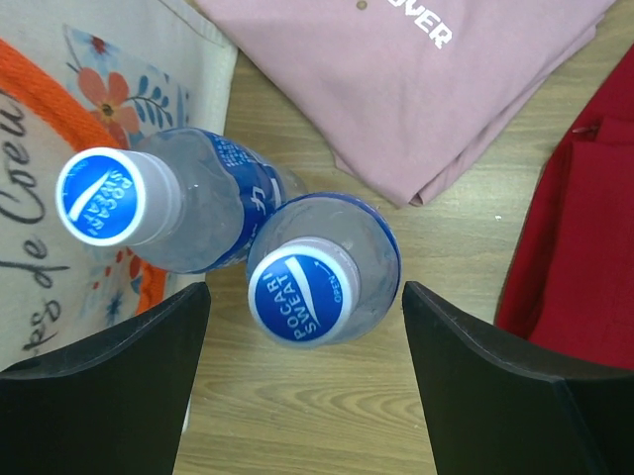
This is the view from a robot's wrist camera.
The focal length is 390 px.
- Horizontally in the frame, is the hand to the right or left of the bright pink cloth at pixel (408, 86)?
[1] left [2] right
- 1
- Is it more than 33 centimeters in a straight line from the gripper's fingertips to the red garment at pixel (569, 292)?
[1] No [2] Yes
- 1
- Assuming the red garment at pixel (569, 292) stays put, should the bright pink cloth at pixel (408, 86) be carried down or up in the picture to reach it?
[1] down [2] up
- 1
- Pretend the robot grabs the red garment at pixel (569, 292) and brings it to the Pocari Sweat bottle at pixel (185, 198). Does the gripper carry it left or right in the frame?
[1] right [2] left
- 2
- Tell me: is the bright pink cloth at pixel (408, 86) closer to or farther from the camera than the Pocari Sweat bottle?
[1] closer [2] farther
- 2
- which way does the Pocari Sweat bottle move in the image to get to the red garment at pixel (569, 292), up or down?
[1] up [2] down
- 2
